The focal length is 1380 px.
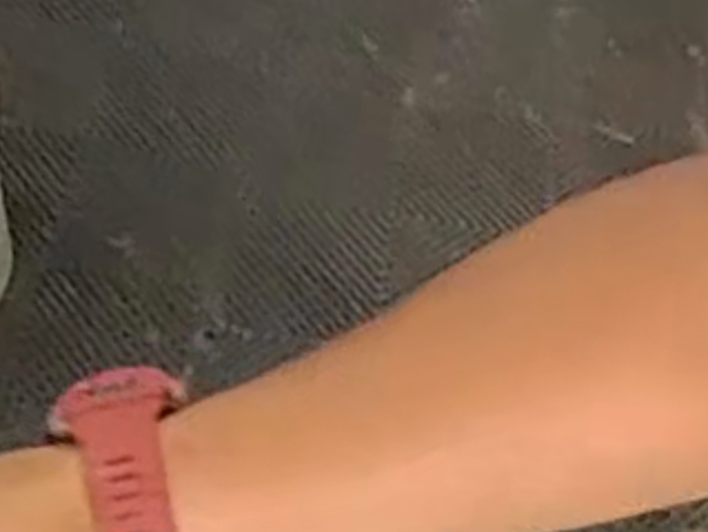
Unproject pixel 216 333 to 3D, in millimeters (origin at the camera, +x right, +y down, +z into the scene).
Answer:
(-170, 84, 1707)

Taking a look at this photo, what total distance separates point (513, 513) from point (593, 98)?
61.46 inches

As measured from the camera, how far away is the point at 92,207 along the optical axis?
5.638ft

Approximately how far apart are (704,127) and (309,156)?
0.516 metres

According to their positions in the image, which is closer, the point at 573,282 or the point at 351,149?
the point at 573,282

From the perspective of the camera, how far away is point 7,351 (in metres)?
1.635

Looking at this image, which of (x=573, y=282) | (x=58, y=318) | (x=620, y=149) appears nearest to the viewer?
(x=573, y=282)

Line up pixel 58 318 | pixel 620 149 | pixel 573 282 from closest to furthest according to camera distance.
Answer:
pixel 573 282, pixel 58 318, pixel 620 149

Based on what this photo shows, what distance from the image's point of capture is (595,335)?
38.9cm

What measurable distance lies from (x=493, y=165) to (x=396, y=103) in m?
0.156

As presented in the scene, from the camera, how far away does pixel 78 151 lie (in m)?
1.735

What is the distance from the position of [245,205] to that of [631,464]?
1.389m

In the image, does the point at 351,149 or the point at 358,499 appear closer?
the point at 358,499

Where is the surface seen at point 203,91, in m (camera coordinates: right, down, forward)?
(-0.196, -0.227, 1.791)

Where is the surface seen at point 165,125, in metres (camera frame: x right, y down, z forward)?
(-0.242, -0.181, 1.768)

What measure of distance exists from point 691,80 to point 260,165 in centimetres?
64.1

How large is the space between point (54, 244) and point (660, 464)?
54.26 inches

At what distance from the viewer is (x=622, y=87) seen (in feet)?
6.343

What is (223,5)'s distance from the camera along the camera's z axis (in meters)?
2.010

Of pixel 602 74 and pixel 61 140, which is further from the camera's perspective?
pixel 602 74

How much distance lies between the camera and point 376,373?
0.392 metres

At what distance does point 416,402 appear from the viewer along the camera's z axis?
387mm

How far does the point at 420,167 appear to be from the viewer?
182.3 cm
